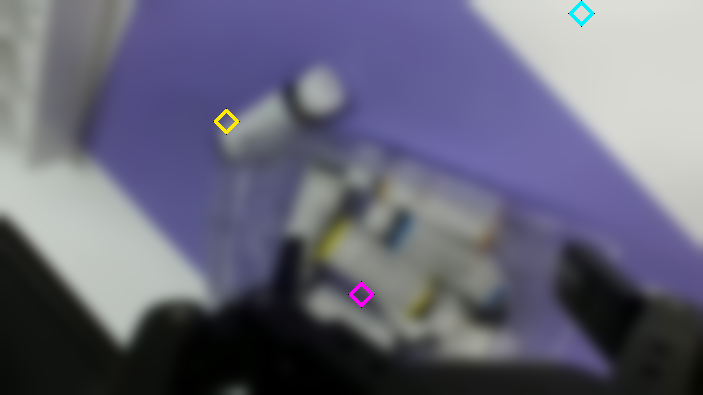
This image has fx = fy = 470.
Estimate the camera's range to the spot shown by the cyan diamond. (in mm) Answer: 189
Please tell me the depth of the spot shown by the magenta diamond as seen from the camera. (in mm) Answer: 284
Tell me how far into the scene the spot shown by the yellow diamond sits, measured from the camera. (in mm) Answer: 282
